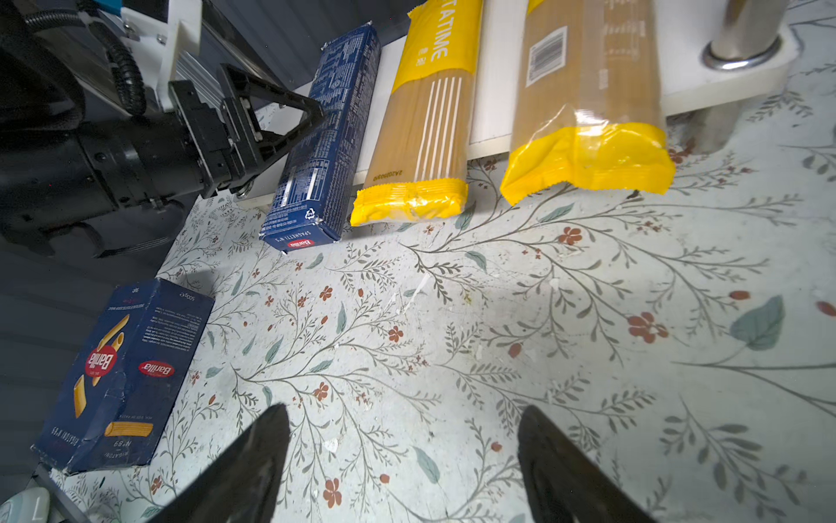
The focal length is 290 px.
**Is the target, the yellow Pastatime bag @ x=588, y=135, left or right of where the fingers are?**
right

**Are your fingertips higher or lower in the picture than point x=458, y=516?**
higher

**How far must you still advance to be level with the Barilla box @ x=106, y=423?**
~13.6 centimetres

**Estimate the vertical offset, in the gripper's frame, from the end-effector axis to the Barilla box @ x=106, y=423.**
down 19.5 centimetres

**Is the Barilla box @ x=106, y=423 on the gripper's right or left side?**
left

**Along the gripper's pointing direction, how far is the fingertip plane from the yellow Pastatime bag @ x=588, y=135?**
~10.8 centimetres

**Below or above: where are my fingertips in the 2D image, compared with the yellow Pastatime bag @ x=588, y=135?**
below

